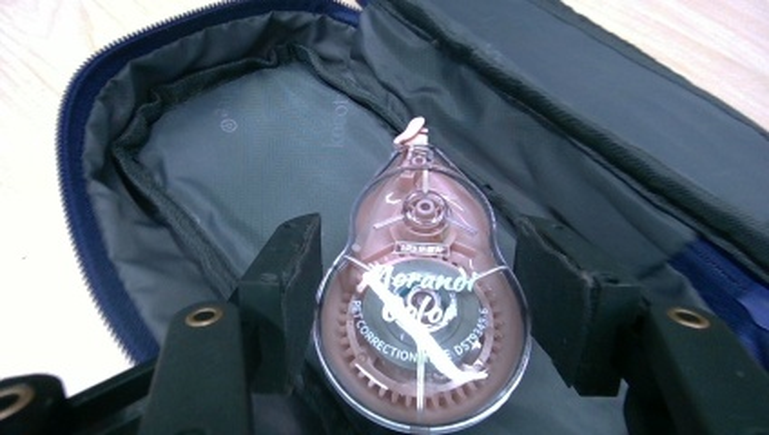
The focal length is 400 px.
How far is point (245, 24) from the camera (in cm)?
16.5
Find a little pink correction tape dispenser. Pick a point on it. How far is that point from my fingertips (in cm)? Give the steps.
Where the fingertips would meet: at (415, 240), depth ≈ 11.2 cm
Little pink correction tape dispenser: at (423, 339), depth ≈ 7.8 cm
Forward = object depth − fingertip depth = 7.8 − 11.2 = -3.4 cm
Right of the fingertips ≈ -0.1 cm
Down from the fingertips ≈ 1.8 cm
Distance = √(forward² + right² + down²) = √((-3.4)² + (-0.1)² + 1.8²) = 3.8 cm
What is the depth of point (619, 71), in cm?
15.7
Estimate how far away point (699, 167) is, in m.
0.124
